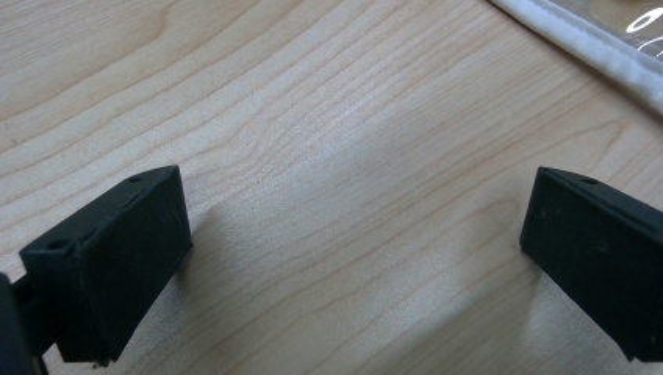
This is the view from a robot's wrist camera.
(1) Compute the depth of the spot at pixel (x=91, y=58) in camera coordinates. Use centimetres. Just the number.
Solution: 12.1
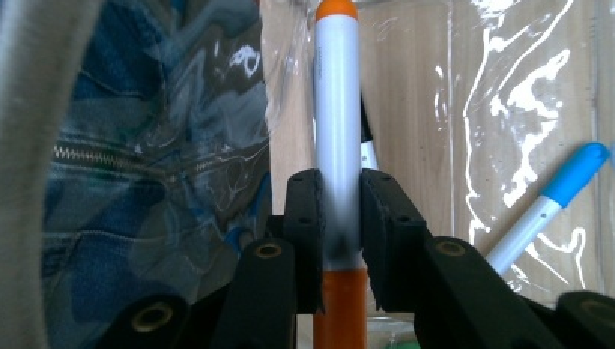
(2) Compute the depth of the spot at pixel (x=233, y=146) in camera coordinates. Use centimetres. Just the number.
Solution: 27.4
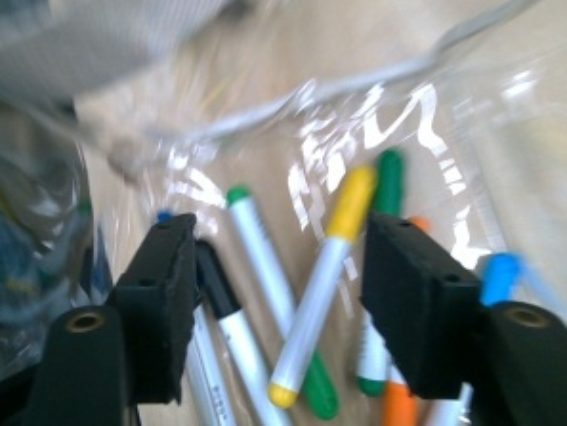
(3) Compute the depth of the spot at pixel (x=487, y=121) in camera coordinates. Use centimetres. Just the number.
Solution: 25.7
